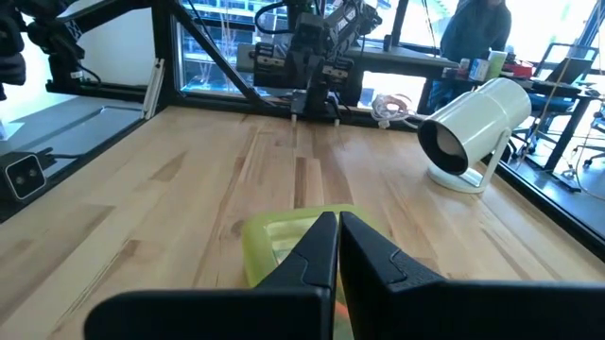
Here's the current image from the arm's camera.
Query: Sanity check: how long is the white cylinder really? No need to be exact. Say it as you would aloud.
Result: twenty centimetres
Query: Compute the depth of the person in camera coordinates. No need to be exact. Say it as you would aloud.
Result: two hundred thirteen centimetres
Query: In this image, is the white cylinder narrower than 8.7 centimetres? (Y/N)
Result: N
